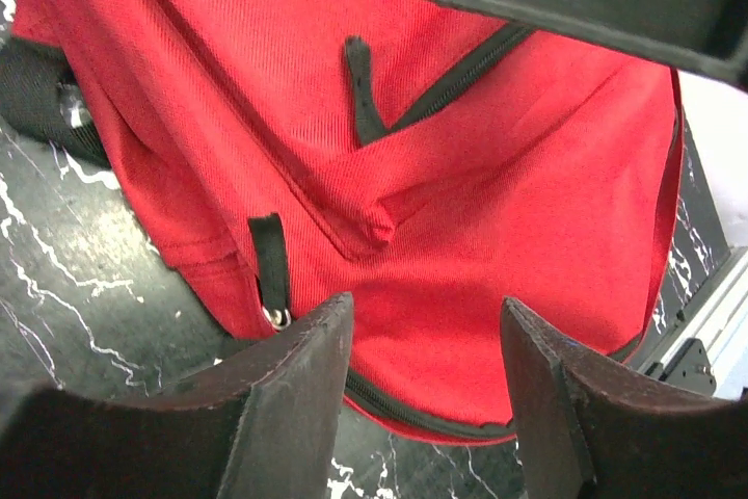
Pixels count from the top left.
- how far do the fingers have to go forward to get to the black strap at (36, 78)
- Only counting the approach direction, the black strap at (36, 78) is forward of the fingertip plane by 9.1 centimeters.
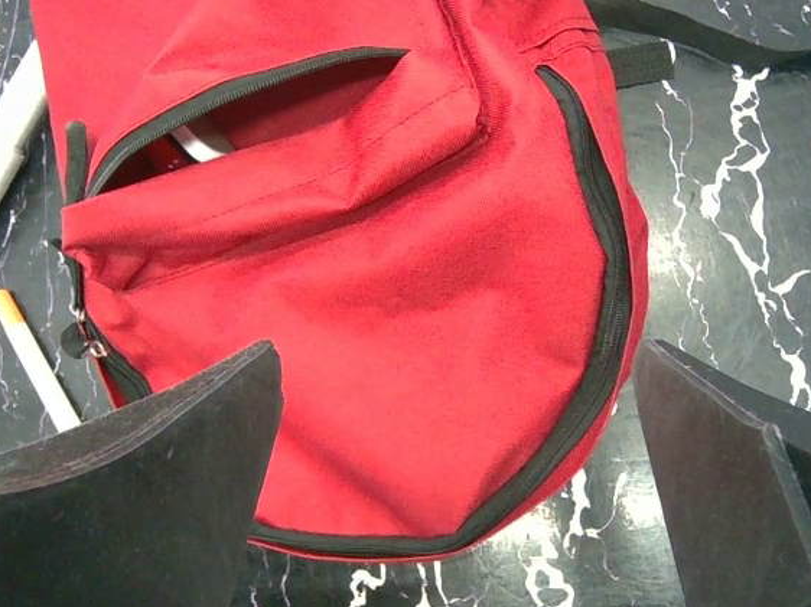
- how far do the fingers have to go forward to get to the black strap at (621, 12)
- Only counting the approach direction, the black strap at (621, 12) is forward of the fingertip plane by 28.6 centimeters.
